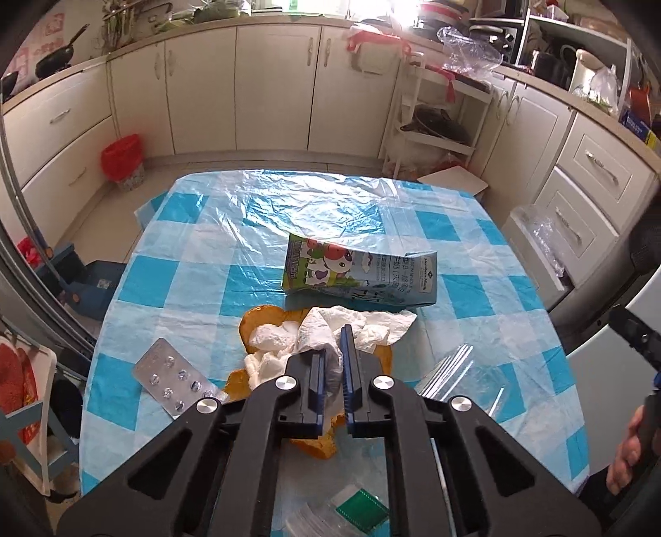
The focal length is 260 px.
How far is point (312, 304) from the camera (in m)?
0.218
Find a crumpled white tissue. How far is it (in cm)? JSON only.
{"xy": [330, 338], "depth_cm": 10.9}
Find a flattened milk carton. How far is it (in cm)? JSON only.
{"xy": [355, 272], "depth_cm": 18.3}
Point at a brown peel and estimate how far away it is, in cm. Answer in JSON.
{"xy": [264, 320], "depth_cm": 18.0}
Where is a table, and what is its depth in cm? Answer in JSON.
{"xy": [193, 256], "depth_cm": 23.3}
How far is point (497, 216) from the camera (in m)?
0.848
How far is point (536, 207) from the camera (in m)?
0.601
